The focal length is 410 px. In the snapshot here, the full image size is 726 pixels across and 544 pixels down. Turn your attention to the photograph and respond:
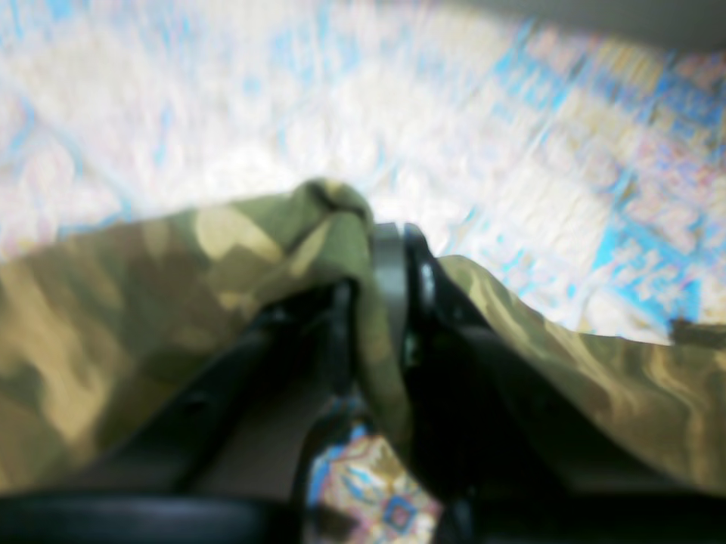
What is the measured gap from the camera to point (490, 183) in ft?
1.09

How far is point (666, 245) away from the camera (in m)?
0.32

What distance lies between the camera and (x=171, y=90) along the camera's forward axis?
13.75 inches

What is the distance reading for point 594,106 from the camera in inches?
16.79

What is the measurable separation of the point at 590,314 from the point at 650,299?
0.180 ft

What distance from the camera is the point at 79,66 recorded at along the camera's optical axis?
0.35 meters

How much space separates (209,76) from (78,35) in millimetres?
126

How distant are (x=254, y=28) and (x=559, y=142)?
0.32 meters

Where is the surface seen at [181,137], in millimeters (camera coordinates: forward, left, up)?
(318, 137, 102)

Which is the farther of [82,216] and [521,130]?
[521,130]

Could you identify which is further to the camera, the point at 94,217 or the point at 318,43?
the point at 318,43

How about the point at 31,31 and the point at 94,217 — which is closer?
the point at 94,217

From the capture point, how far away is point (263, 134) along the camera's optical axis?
1.089 feet

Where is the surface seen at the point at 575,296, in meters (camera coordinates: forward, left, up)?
(0.275, -0.145, -0.017)

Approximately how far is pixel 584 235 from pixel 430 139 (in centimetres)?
14.9

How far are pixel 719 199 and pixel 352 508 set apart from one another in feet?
1.37

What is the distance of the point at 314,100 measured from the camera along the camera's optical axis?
365 millimetres

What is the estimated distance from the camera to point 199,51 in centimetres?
38.7

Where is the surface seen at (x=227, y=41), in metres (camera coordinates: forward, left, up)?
(0.404, 0.130, 0.222)

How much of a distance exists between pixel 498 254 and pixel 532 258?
0.03m

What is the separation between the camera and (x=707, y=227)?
33.8 cm
